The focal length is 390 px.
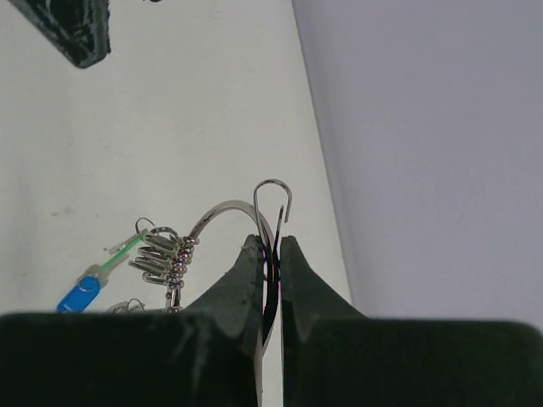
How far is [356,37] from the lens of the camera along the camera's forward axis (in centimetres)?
73.4

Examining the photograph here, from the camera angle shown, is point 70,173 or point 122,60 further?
point 122,60

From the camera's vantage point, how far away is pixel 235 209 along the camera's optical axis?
563mm

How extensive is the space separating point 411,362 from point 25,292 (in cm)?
39.9

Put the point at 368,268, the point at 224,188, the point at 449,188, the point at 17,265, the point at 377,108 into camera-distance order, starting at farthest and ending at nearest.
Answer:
1. the point at 368,268
2. the point at 377,108
3. the point at 449,188
4. the point at 224,188
5. the point at 17,265

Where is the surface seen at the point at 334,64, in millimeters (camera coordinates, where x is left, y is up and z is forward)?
(-126, 274, 767)

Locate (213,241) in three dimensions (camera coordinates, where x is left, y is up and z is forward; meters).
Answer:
(0.078, -0.050, 0.525)

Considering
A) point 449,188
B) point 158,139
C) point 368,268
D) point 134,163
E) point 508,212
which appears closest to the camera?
point 134,163

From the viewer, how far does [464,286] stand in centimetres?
66.1

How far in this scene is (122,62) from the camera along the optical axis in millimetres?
464

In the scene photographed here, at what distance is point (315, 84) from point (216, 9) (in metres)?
0.267

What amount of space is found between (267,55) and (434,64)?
0.288 metres

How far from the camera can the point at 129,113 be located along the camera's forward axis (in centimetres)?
46.0

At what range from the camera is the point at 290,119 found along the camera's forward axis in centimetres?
71.4

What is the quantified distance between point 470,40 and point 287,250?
0.642 meters

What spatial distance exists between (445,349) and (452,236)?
0.700 metres

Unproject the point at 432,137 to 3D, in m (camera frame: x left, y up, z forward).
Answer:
(-0.278, 0.114, 0.667)

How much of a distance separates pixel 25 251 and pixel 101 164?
11.6 cm

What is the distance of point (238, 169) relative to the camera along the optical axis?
23.06 inches

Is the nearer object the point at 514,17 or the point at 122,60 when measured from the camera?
the point at 122,60

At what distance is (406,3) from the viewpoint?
66.9cm

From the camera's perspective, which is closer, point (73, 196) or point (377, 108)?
point (73, 196)

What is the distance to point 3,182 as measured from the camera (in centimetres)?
35.1
